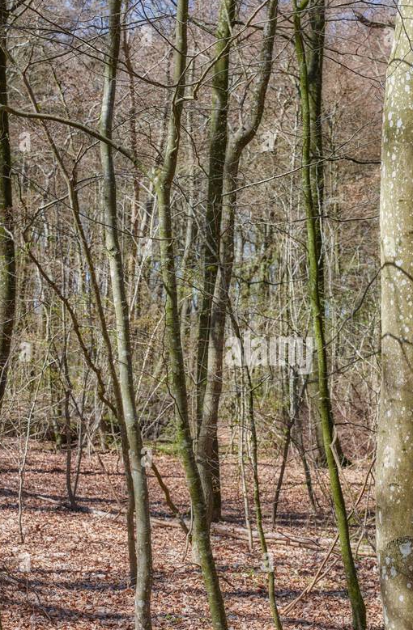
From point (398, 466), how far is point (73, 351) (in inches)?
370

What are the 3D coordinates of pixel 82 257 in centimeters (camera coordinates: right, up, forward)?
(-182, 83, 1257)

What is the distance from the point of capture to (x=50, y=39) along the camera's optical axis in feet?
16.4

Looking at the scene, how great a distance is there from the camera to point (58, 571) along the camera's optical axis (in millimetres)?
7524

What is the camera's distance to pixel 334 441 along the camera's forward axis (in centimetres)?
652

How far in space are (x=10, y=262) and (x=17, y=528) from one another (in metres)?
3.58

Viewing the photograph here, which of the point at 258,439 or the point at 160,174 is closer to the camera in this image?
the point at 160,174

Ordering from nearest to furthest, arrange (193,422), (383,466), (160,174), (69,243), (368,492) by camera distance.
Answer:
1. (383,466)
2. (160,174)
3. (193,422)
4. (368,492)
5. (69,243)

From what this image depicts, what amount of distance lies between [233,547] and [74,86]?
22.7 feet

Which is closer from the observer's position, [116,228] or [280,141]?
[116,228]

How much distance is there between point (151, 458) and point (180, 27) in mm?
3455

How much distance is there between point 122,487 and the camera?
1127cm

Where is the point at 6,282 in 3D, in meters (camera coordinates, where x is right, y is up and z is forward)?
(-2.72, 0.43, 11.73)

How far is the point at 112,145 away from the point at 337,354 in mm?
8330

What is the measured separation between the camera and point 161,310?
12422mm

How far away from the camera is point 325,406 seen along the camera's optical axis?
6.12 metres

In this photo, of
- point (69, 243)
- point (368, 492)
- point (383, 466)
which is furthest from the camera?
point (69, 243)

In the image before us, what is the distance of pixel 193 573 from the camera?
789 cm

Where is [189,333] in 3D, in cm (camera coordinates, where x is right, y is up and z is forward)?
(-24, -28, 1232)

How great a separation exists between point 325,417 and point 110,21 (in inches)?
121

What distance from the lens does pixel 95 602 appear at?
6798mm

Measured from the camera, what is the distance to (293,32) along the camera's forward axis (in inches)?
247
